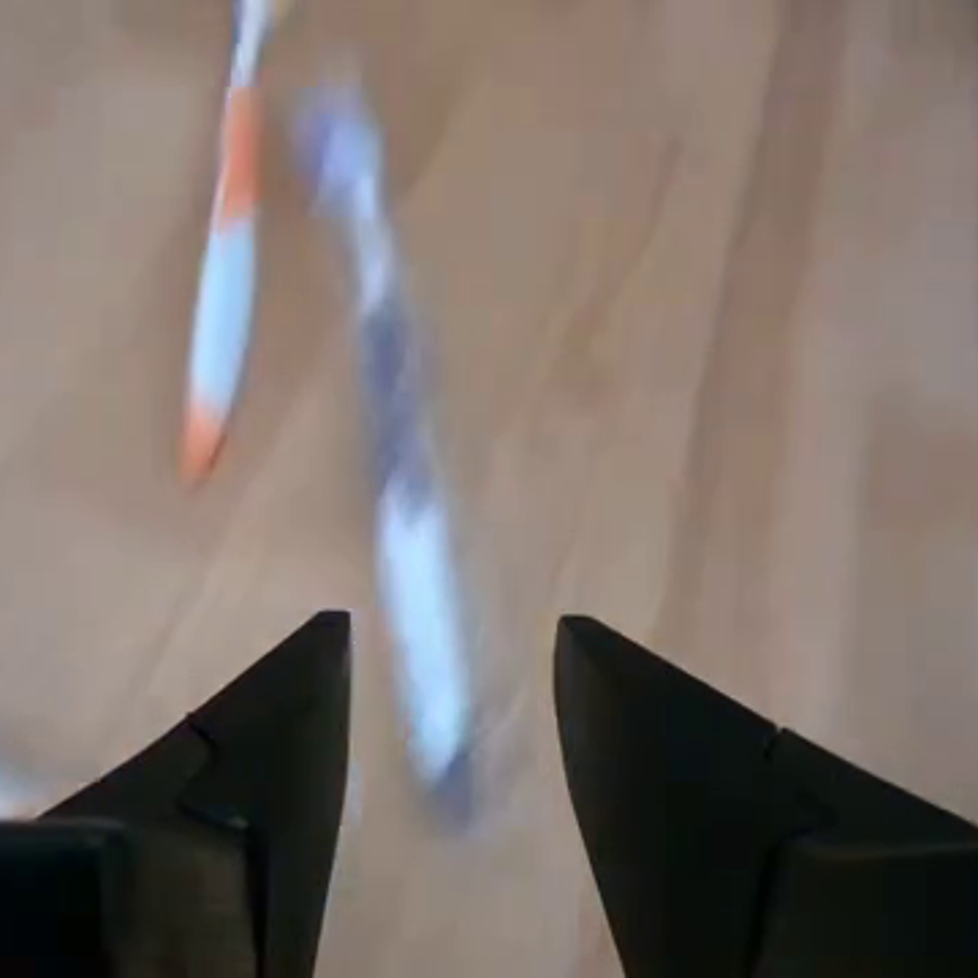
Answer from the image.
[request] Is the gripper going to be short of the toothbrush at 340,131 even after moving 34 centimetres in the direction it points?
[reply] no
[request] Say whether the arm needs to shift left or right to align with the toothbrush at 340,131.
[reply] left
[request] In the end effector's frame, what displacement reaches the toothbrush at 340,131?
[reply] left by 1.9 centimetres, then up by 6.9 centimetres, then forward by 18.2 centimetres
